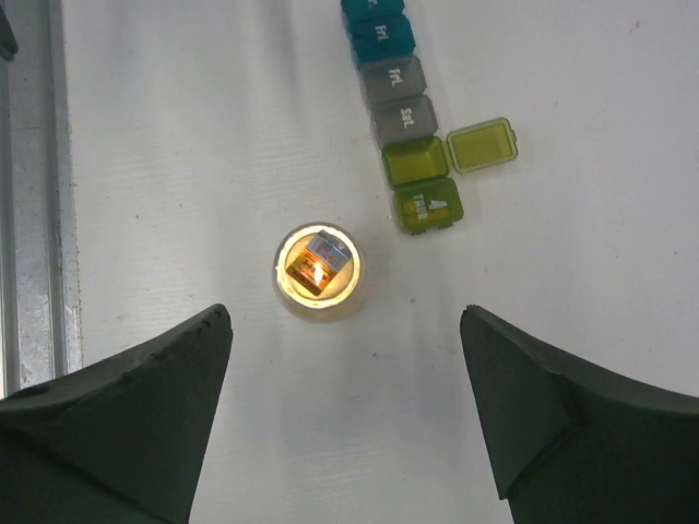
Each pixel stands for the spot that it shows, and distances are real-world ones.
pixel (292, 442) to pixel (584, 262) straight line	0.227 meters
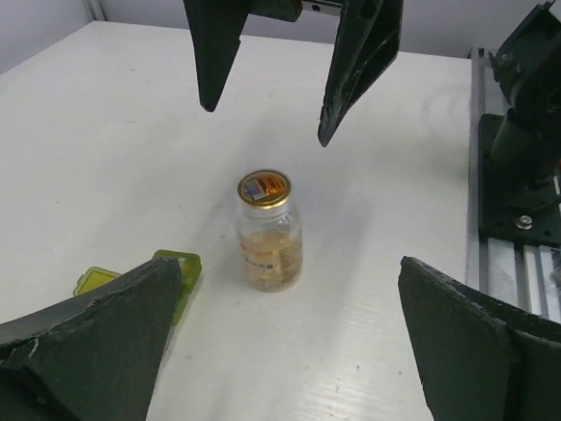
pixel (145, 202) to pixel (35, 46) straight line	0.501 meters
